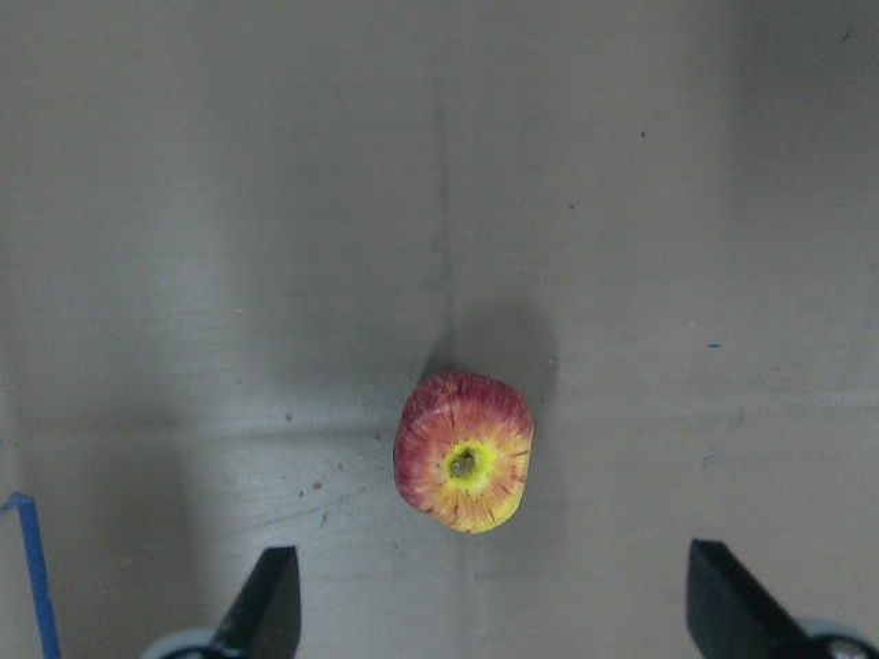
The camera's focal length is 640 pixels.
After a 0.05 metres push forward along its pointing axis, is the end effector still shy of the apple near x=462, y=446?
yes
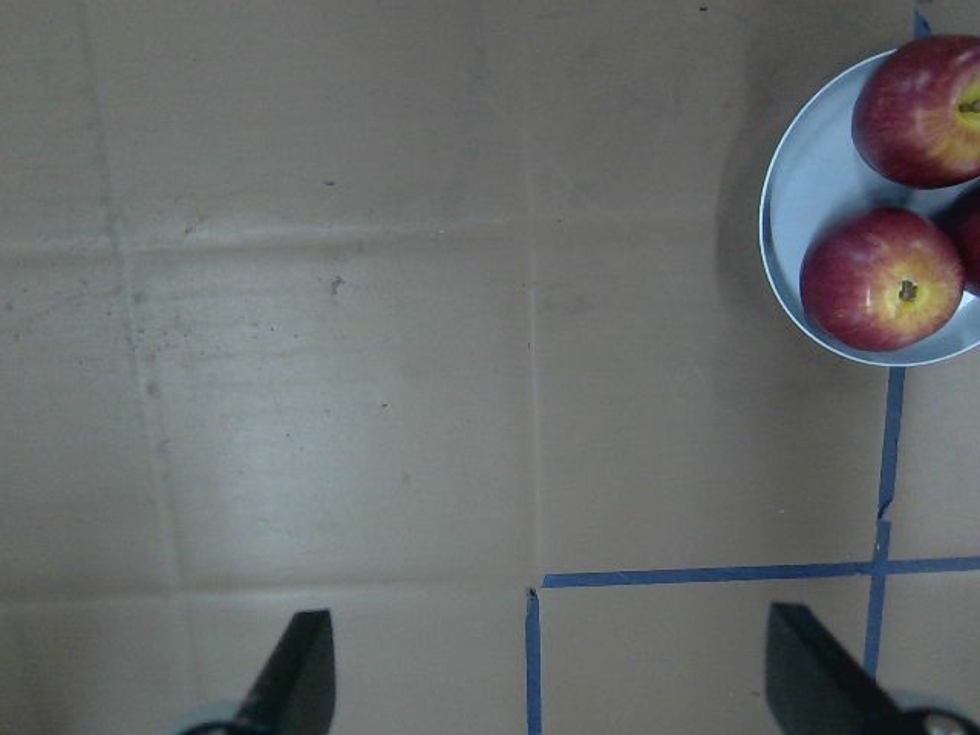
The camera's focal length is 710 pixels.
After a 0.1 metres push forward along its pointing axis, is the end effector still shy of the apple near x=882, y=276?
yes
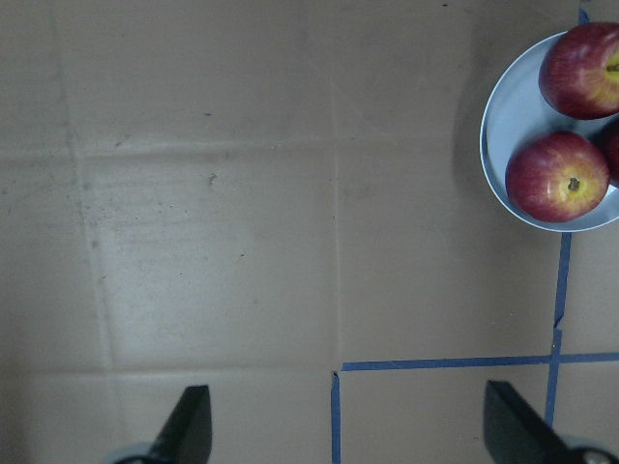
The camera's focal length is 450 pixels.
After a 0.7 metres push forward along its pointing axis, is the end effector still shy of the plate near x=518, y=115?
no
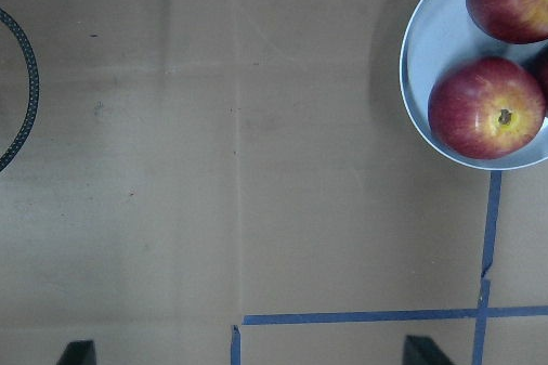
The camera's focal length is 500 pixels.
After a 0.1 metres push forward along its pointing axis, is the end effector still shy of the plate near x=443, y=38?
yes
